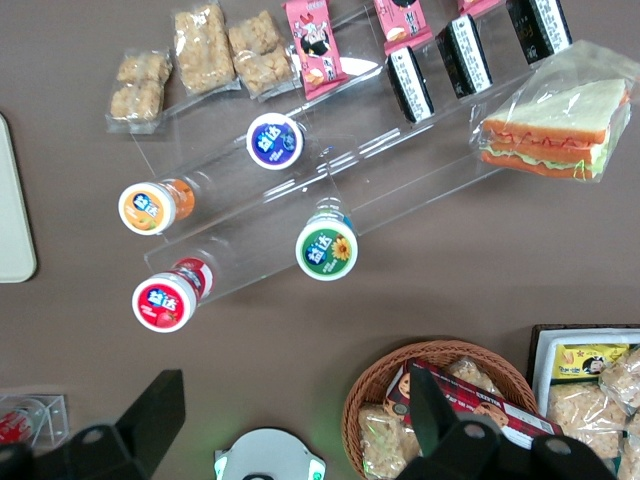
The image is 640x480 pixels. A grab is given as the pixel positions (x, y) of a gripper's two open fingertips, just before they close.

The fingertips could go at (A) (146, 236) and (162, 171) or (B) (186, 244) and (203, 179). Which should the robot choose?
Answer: A

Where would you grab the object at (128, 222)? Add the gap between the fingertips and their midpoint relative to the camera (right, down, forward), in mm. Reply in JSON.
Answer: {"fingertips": [[145, 173], [169, 237]], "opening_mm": 75, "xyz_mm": [-186, -39, 428]}

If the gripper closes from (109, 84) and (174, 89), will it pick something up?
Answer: Yes

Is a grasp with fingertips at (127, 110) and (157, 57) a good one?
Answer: No

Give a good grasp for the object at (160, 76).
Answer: [[109, 90], [173, 94]]

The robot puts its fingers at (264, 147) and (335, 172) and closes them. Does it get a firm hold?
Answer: No

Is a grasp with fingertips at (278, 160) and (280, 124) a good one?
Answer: No

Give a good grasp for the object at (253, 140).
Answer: [[275, 177], [283, 106]]

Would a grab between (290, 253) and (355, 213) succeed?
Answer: Yes

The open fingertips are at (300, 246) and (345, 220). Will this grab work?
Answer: No

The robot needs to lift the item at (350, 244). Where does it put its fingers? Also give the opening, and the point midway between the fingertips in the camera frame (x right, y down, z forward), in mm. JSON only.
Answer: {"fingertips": [[289, 238], [366, 247]], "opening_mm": 74, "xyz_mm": [4, 2, 369]}

